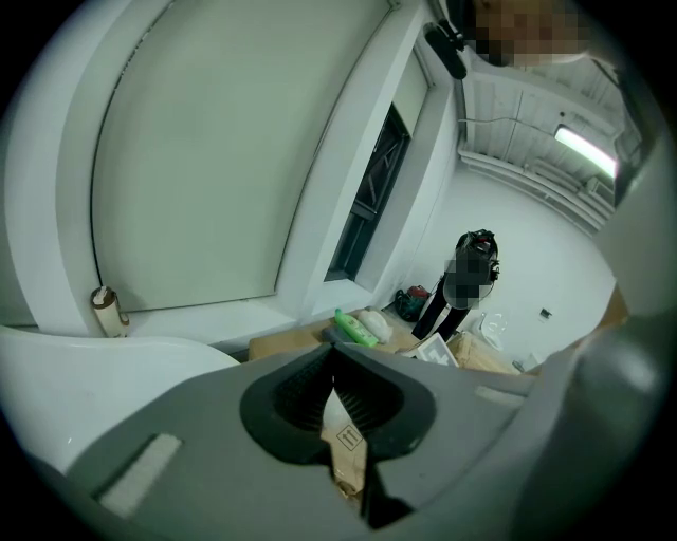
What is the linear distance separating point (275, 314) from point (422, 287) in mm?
2243

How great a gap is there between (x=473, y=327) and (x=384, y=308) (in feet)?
4.482

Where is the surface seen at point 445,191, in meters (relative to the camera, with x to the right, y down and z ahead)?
(1.475, -1.057, 1.784)

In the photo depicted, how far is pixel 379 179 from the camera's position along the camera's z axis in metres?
1.213

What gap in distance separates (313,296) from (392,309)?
6.081ft

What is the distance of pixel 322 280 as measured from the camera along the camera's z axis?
0.757m

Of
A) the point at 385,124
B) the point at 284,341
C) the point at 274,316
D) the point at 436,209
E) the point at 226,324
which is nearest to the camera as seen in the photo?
the point at 284,341

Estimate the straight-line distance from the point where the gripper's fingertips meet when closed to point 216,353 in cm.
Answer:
48.2

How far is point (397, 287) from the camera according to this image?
2.072 metres

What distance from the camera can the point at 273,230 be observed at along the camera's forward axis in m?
0.630

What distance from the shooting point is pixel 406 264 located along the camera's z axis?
1843 millimetres

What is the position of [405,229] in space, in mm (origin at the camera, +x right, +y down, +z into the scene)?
(578, -335, 1254)

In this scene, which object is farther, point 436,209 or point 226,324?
point 436,209

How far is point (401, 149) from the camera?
1.070 metres

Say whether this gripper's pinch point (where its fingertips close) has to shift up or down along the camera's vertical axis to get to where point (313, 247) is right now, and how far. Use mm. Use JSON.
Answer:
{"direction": "up", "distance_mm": 146}

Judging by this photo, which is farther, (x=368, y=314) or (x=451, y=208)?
(x=451, y=208)

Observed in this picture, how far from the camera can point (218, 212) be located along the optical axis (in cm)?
43.8

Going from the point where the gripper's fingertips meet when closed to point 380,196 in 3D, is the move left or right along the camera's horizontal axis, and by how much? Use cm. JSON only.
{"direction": "right", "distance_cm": 35.4}

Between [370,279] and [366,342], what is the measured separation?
2.915 feet

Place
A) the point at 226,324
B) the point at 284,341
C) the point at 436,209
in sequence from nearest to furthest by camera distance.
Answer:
the point at 284,341 → the point at 226,324 → the point at 436,209

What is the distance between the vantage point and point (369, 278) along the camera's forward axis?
142.1 cm

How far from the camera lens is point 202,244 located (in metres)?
0.442

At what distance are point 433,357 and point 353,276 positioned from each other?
132.5 centimetres

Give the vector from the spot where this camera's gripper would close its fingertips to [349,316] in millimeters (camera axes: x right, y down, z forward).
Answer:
(50, 154, 578)

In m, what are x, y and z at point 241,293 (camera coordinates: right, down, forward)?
(-0.427, 0.106, 0.655)

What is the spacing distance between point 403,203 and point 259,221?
3.533ft

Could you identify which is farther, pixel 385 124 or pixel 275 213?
pixel 385 124
